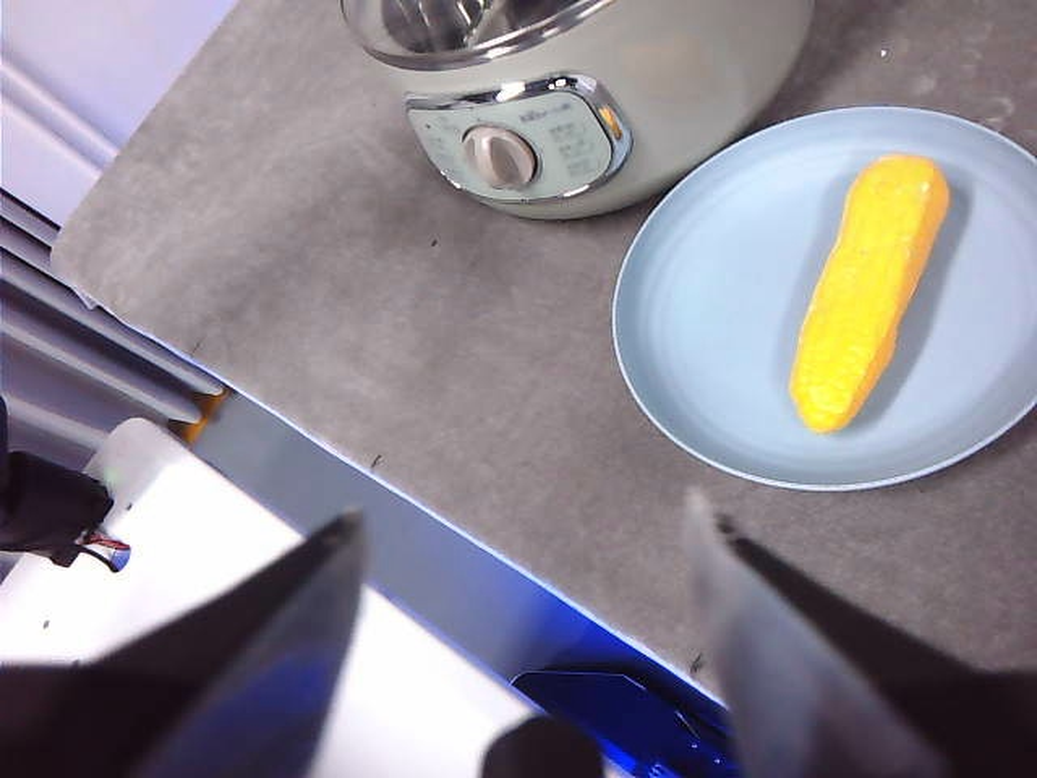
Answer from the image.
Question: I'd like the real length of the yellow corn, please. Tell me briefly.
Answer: That's around 13 centimetres.

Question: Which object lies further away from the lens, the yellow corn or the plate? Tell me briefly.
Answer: The plate is deeper.

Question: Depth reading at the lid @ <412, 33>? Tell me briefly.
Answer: It's about 40 centimetres away.

